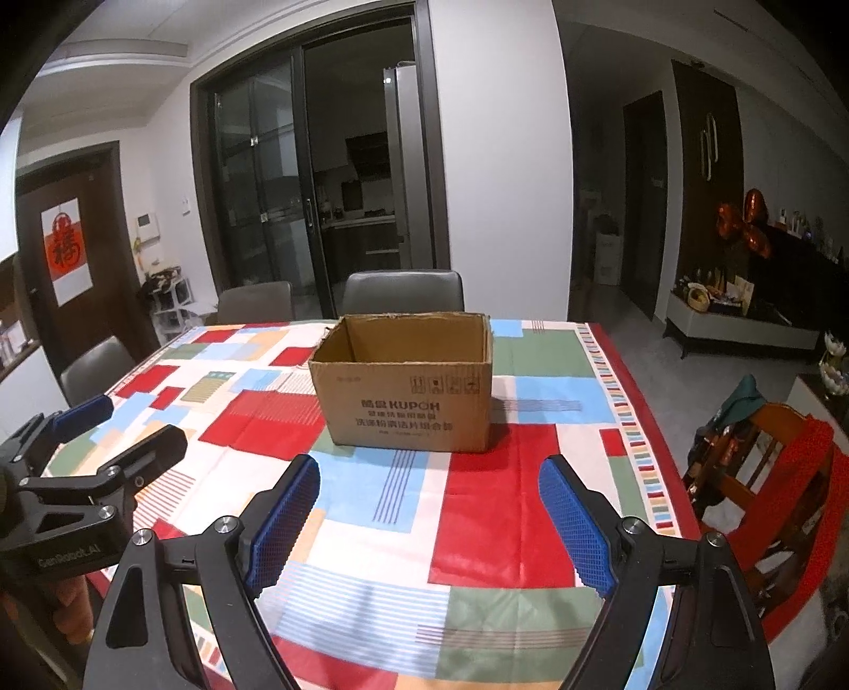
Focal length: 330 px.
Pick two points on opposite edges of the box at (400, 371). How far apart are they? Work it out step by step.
True size: about 20.6 cm
Edge pixels: (400, 314), (400, 448)
Size in pixels = 448 - 314 = 134 px
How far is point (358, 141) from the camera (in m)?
3.050
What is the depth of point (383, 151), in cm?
314.2
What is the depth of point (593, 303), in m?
2.849
